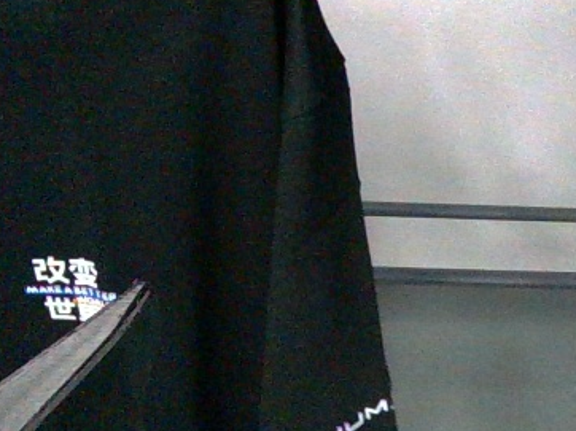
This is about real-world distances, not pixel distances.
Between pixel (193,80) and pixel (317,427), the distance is 18.6 centimetres.
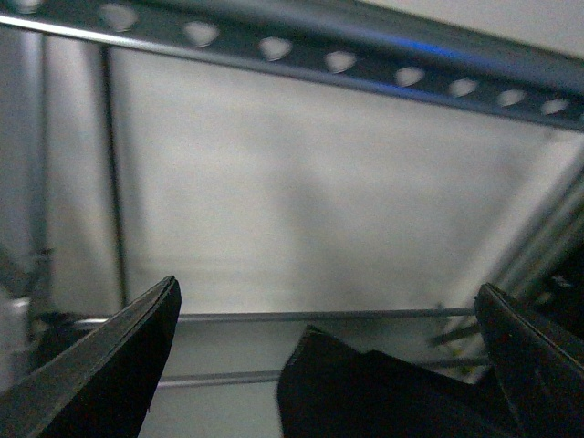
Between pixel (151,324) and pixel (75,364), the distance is 1.7 centimetres.
